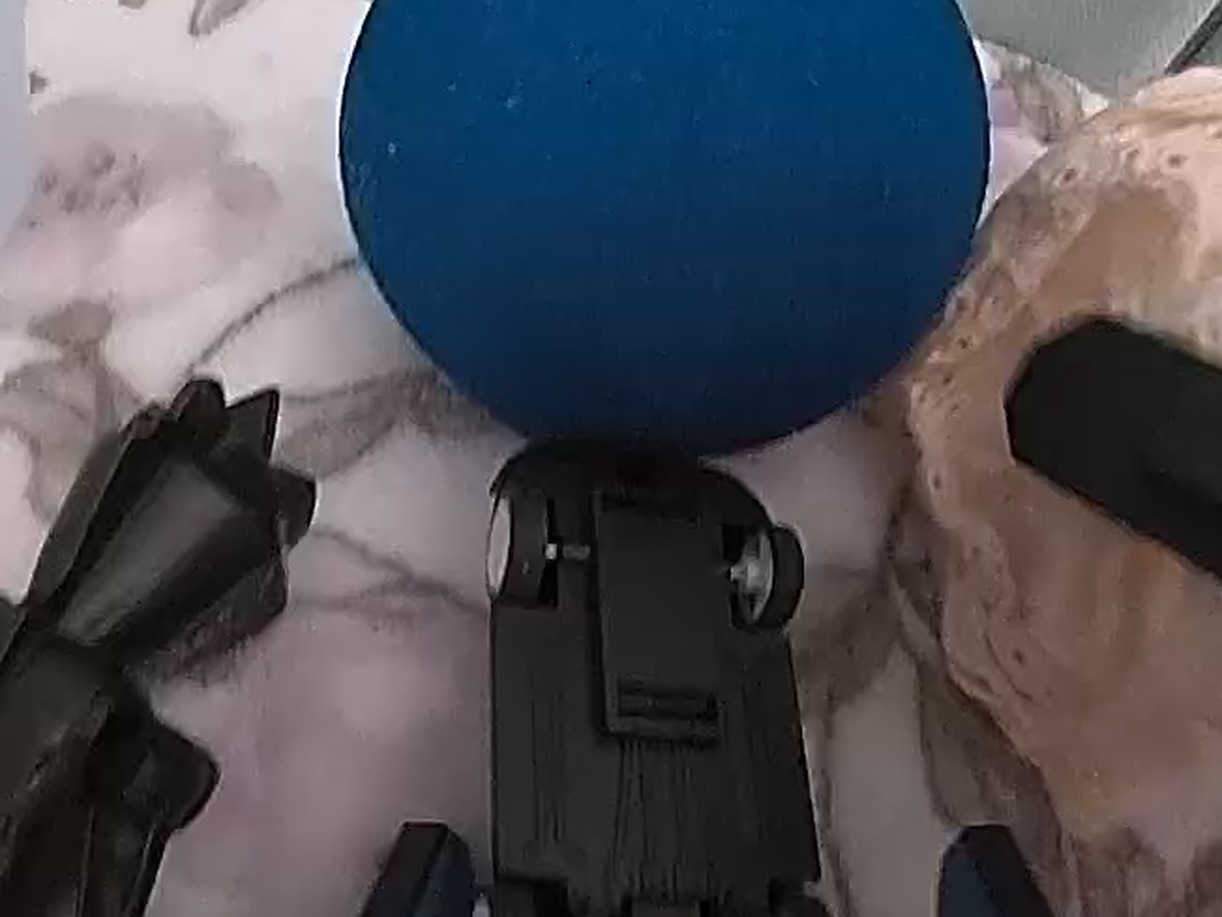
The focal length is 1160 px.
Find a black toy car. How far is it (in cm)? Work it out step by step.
Position in the image: (653, 771)
Opposite edges: (489, 780), (811, 791)
Apparent size = √((811 - 489)² + (791 - 780)²) = 322 px
Real size ≈ 3.7 cm
Depth = focal length · real size / apparent size = 1160 · 3.7 / 322 = 13.3 cm
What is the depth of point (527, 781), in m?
0.123
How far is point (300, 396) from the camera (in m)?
0.157
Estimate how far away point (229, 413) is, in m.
0.127
